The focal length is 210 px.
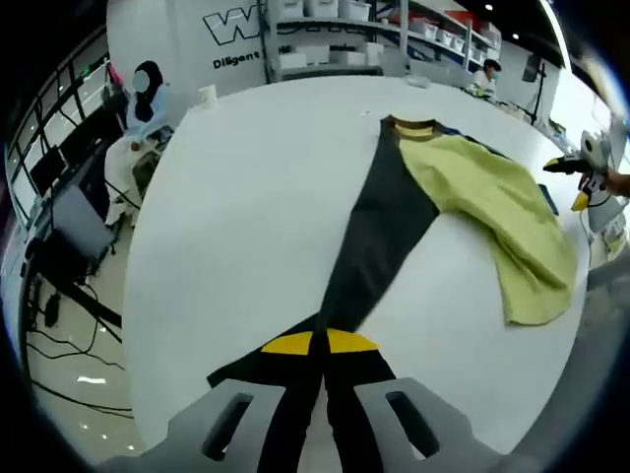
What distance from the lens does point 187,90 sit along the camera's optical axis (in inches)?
60.58

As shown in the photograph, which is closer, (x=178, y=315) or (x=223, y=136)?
(x=178, y=315)

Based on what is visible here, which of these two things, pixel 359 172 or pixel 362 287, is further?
pixel 359 172

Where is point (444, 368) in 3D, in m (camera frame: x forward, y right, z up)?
(0.116, 0.097, -0.102)

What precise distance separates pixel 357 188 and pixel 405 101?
19.63 inches

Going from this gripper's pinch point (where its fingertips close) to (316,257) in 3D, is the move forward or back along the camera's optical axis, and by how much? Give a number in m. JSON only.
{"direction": "forward", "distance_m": 0.060}

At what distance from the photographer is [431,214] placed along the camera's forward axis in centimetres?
20.6

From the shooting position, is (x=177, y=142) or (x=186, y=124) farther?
(x=186, y=124)

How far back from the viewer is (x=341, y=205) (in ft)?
0.736

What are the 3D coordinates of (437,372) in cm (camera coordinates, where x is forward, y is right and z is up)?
(11.5, 9.0, -10.4)

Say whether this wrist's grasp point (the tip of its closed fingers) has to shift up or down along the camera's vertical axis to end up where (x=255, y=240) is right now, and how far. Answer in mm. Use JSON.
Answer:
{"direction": "up", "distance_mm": 46}

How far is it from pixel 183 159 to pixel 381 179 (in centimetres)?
36.2

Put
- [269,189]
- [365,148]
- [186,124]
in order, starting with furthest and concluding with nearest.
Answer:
[186,124] > [365,148] > [269,189]

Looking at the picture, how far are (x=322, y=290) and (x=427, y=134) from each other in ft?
1.200

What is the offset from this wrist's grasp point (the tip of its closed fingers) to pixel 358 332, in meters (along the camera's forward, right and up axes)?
(0.017, 0.032, -0.021)

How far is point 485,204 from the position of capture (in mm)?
203

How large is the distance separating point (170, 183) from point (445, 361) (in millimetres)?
422

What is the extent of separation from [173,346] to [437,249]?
0.262 meters

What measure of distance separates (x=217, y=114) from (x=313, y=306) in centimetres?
61.2

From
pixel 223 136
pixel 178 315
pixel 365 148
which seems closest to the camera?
pixel 178 315

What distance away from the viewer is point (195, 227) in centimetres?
21.3

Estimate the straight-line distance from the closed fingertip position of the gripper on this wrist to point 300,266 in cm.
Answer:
6.2

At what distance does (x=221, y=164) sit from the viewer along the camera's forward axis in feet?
0.967

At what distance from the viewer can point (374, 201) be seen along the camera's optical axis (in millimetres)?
218

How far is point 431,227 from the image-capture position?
0.202 metres

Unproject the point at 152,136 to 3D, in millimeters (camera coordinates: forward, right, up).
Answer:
(1113, -1322, 786)

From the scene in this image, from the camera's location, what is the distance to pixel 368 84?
67.0 cm
